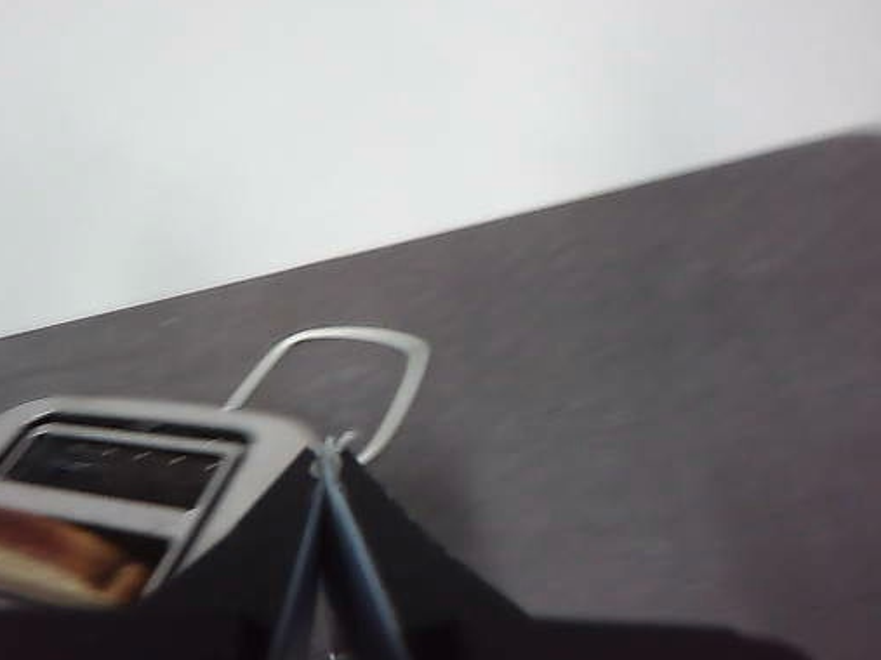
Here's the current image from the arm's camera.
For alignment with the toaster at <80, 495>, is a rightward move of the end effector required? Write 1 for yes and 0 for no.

0

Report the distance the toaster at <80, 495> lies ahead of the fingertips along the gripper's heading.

25.0 cm.

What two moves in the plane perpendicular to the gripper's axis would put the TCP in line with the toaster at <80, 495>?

Left 14.1 cm; down 17.8 cm.

